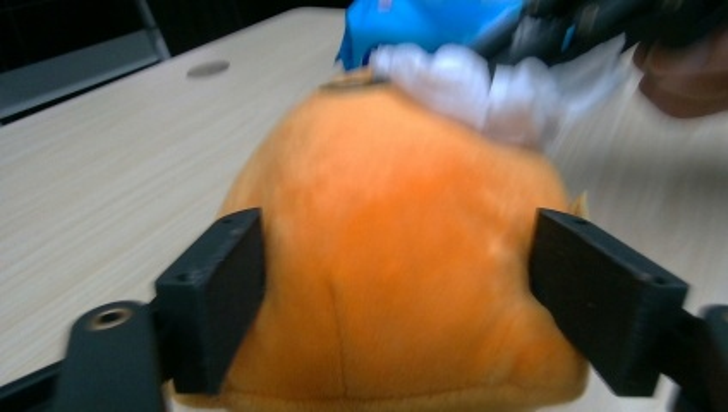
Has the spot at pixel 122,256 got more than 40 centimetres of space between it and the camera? nope
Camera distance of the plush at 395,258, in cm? 8 centimetres
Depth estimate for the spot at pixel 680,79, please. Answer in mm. 165 millimetres
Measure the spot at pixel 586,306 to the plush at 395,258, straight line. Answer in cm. 4 centimetres
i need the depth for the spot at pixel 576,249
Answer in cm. 8 centimetres
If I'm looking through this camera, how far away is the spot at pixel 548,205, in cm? 10 centimetres
